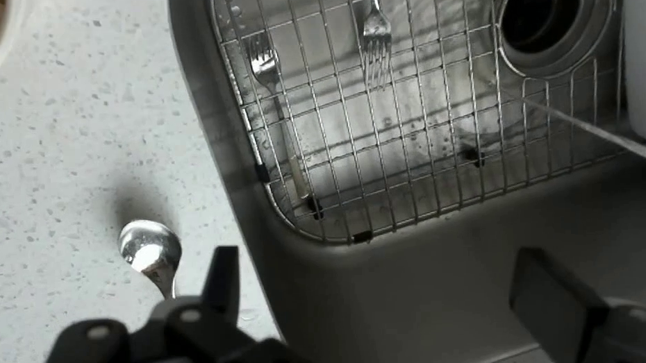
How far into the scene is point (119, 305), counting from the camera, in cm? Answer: 30.0 cm.
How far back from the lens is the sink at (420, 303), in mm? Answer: 500 mm.
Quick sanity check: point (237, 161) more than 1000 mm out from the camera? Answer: No.
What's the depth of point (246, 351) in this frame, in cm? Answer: 9.1 cm.
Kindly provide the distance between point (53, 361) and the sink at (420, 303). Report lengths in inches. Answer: 17.4 in.
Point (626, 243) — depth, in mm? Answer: 519 mm.
